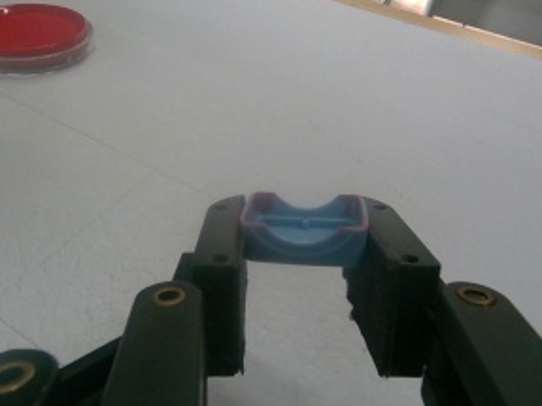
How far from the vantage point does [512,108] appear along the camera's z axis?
29.0cm

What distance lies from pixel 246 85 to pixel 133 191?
0.12m

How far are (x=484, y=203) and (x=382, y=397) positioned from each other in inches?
4.89

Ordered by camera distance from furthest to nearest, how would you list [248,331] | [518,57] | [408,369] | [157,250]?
[518,57] → [157,250] → [248,331] → [408,369]

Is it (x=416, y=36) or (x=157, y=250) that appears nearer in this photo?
(x=157, y=250)

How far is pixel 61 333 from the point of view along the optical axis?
0.447ft

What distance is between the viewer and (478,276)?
0.580 ft

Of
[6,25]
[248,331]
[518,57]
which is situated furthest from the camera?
[518,57]

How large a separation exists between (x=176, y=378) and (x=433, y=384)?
4.6 centimetres

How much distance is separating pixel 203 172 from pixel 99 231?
5.7cm

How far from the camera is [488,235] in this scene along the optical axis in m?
0.20

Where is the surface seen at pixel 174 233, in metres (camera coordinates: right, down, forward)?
(-0.041, 0.013, 0.173)

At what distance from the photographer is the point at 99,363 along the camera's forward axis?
63mm

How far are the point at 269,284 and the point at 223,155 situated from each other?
81mm

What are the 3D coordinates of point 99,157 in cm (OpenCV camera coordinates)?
(-8.5, -2.3, 20.1)

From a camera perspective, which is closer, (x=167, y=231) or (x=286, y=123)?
(x=167, y=231)

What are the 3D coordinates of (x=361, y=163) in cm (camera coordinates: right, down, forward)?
(4.9, -2.1, 22.4)

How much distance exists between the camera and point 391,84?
11.53 inches

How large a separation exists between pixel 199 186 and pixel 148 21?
0.19m

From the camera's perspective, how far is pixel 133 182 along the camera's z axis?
0.19 m

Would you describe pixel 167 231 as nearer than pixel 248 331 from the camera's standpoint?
No

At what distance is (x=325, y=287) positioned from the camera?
163 mm

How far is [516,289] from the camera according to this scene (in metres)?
0.17
